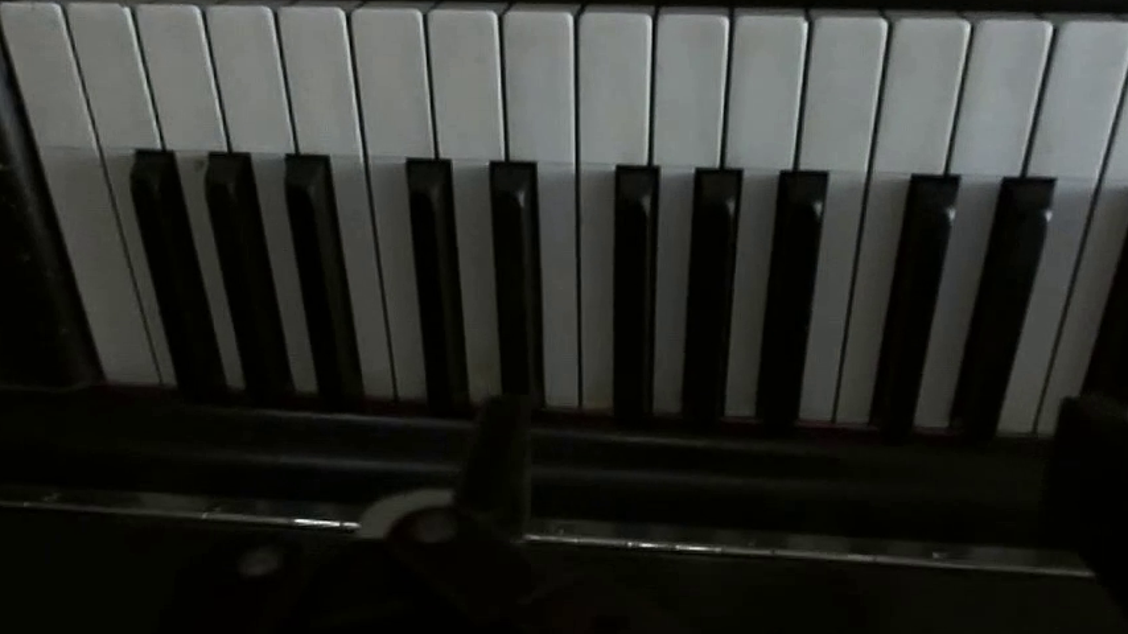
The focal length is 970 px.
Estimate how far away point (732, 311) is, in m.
0.34
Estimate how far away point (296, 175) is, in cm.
32.2
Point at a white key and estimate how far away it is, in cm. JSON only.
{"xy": [33, 21], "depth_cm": 31.2}
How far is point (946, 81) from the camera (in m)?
0.29
